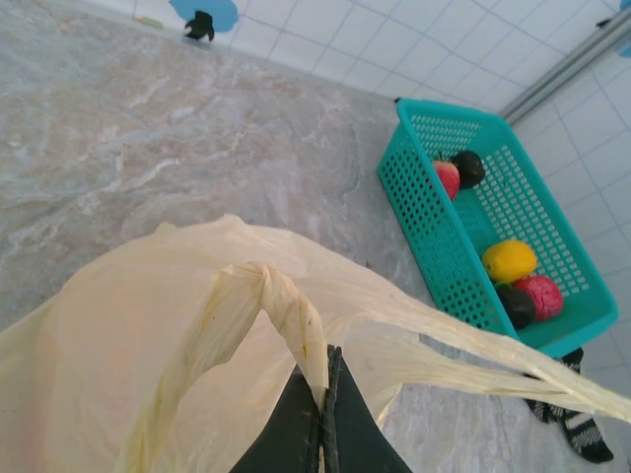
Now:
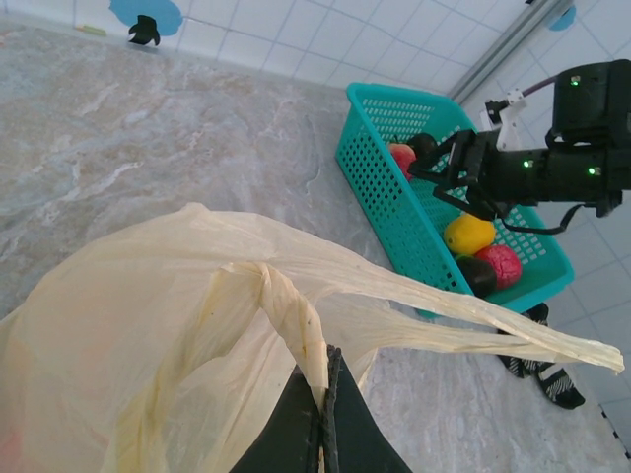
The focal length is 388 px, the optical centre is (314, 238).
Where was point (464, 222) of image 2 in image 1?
[505, 248]
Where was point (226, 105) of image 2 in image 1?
[272, 108]
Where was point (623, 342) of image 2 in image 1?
out of view
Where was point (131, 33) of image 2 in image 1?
[187, 27]
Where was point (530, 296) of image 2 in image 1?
[571, 337]
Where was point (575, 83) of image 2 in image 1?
moved
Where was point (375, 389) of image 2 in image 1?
[390, 417]
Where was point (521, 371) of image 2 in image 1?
[546, 415]
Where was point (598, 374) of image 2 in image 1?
out of view
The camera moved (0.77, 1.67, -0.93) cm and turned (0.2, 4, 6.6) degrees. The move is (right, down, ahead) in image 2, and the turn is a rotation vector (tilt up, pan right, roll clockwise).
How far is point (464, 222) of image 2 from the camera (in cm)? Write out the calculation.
In image 1: (505, 248)
Lens distortion: small
Without the rotation = (505, 248) rotated by (-0.2, -4, -6.6) degrees = (472, 229)
Shift in x = 472 − 464 = 8 px, too small to triangulate
Estimated depth ≈ 57.5 cm
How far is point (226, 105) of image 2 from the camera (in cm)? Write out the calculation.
In image 1: (272, 108)
Lens distortion: small
Without the rotation = (272, 108) rotated by (-0.2, -4, -6.6) degrees = (230, 115)
Shift in y = 115 − 105 = 10 px
Pixels from centre = 115 − 238 = -123 px
Depth = (focal length × move down − pixels from centre × move ahead) ÷ shift = (388 × 1.67 − (-123) × (-0.93)) ÷ 10 = (647.96 − 114.39) ÷ 10 = 533.57 ÷ 10 = 53.4 cm
